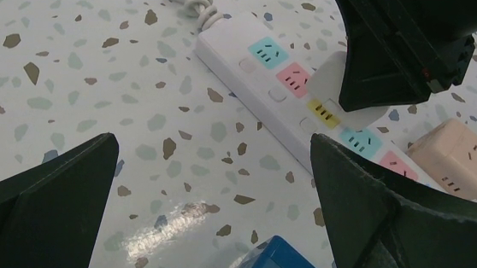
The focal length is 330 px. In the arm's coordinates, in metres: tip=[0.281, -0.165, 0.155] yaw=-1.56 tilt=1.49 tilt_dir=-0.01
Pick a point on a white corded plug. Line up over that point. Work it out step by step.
White corded plug: pixel (197, 5)
Where the gripper would land: (181, 225)
Error right in the image ≈ -0.002 m
Error up in the image ≈ 0.236 m
Image right, in the arm's axes = (cos(yaw), sin(yaw)) = (cos(-1.56), sin(-1.56)) = (0.011, -1.000)
Image up, in the arm's axes = (-sin(yaw), cos(yaw)) = (1.000, 0.011)
Move = error right × image right + error up × image up = -0.002 × (0.011, -1.000) + 0.236 × (1.000, 0.011) = (0.236, 0.005) m
New position = tip + move = (0.281, -0.165) + (0.236, 0.005) = (0.517, -0.160) m
Distance to move = √(0.236² + 0.005²) = 0.236 m
Already lined up (within 0.02 m)? 0.236 ≥ 0.02, so no
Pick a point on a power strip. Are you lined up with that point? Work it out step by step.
Power strip: pixel (262, 72)
Where the gripper would land: (181, 225)
Error right in the image ≈ 0.067 m
Error up in the image ≈ 0.142 m
Image right, in the arm's axes = (cos(yaw), sin(yaw)) = (cos(-1.56), sin(-1.56)) = (0.011, -1.000)
Image up, in the arm's axes = (-sin(yaw), cos(yaw)) = (1.000, 0.011)
Move = error right × image right + error up × image up = 0.067 × (0.011, -1.000) + 0.142 × (1.000, 0.011) = (0.143, -0.065) m
New position = tip + move = (0.281, -0.165) + (0.143, -0.065) = (0.424, -0.230) m
Distance to move = √(0.143² + (-0.065)²) = 0.157 m
Lined up (within 0.02 m)? 0.157 ≥ 0.02, so no
